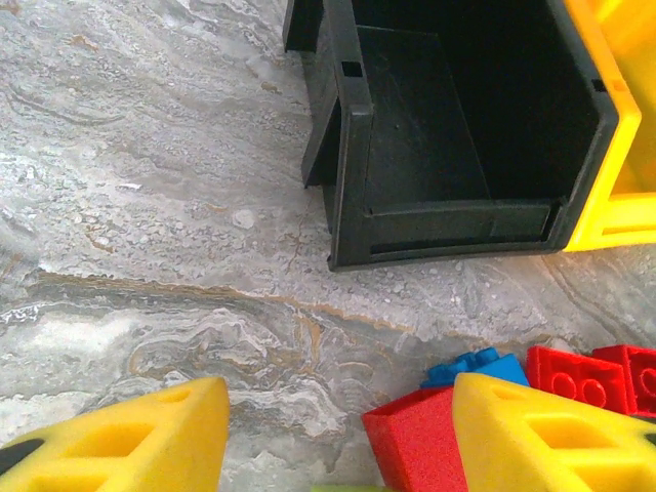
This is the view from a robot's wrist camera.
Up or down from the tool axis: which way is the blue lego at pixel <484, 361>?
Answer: In the end effector's frame, the vertical direction toward the blue lego at pixel <484, 361> is down.
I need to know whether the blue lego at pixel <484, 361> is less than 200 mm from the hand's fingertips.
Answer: Yes.
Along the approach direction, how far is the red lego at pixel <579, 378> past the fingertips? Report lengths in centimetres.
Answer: Around 7.3 cm to go.
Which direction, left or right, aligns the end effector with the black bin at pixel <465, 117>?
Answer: Looks like right.
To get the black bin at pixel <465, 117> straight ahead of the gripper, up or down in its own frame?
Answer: In the tool frame, pointing straight at the black bin at pixel <465, 117> requires the gripper to move up.
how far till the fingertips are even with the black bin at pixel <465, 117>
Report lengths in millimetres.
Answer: The black bin at pixel <465, 117> is 193 mm ahead.
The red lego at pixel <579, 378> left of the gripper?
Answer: No.
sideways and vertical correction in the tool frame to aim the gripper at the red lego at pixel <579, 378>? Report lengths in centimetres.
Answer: In the tool frame, pointing the fingers straight at the red lego at pixel <579, 378> calls for a shift of 11.3 cm to the right and 6.4 cm down.
